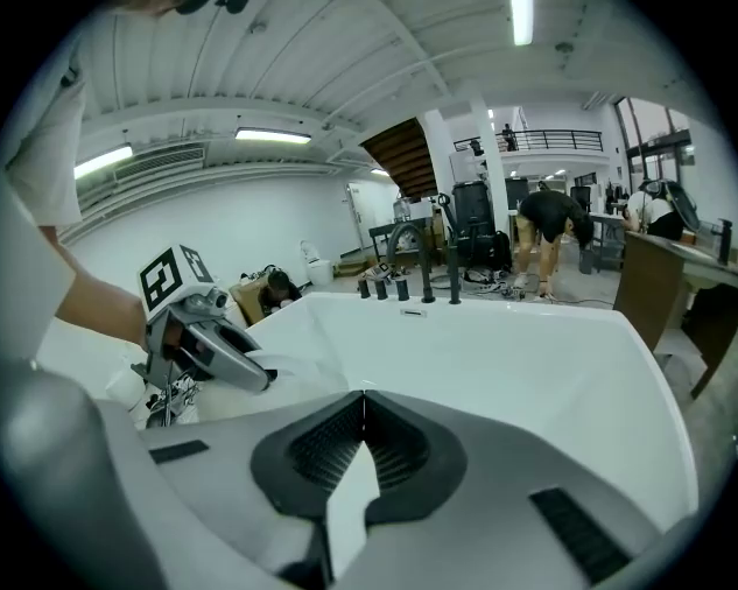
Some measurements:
**closest to cam between point (468, 205) and point (268, 216)?
[1] point (268, 216)
[2] point (468, 205)**
[2]

**closest to cam between point (395, 325) and point (216, 209)?
[1] point (216, 209)
[2] point (395, 325)**
[2]

**closest to cam between point (278, 359) and point (429, 215)?
[1] point (429, 215)
[2] point (278, 359)**
[2]

